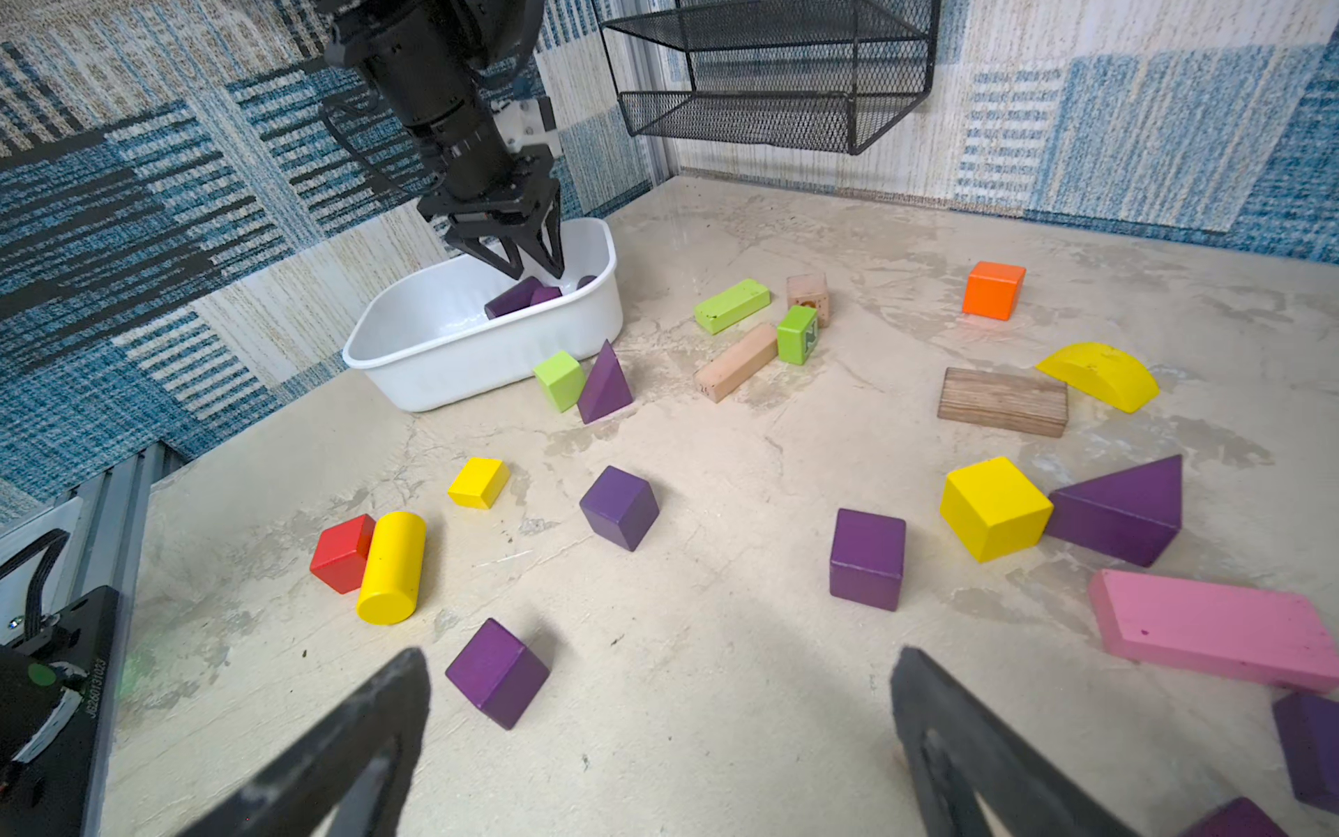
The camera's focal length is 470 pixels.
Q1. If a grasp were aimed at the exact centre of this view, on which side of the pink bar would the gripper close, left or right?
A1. left

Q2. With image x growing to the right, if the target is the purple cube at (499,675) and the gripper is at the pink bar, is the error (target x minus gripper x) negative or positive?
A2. negative

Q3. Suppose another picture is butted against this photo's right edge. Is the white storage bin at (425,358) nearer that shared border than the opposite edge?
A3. no

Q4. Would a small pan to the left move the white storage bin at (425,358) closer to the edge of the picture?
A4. no

